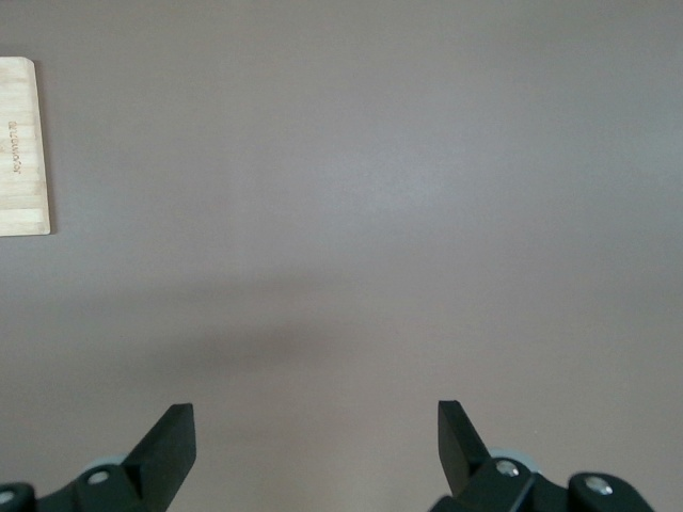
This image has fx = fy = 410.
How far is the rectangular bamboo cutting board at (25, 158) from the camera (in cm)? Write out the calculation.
Actual size ≈ 23.8 cm
Edge pixels: (25, 59), (25, 235)
Size in the image = 235 − 59 = 176 px
Depth = focal length × actual size / size in the image = 410 × 23.8 / 176 = 55.4 cm
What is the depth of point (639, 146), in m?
0.60
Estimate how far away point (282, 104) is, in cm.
57.7
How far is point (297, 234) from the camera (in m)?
0.59
